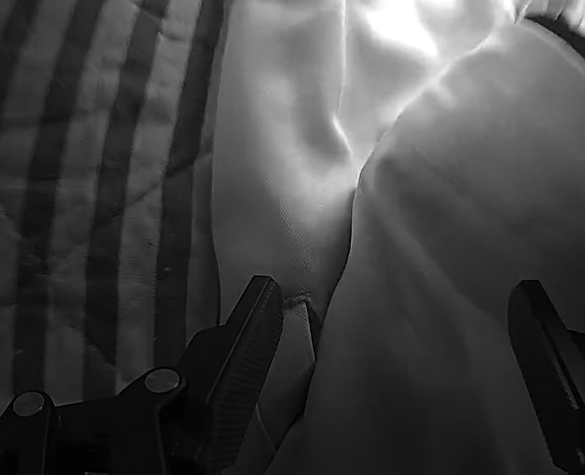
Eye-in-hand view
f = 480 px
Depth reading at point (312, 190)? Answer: approx. 136 millimetres
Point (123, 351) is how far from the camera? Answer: approx. 134 millimetres
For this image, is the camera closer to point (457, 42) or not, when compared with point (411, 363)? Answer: no
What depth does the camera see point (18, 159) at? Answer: approx. 125 millimetres
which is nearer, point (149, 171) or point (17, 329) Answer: point (17, 329)
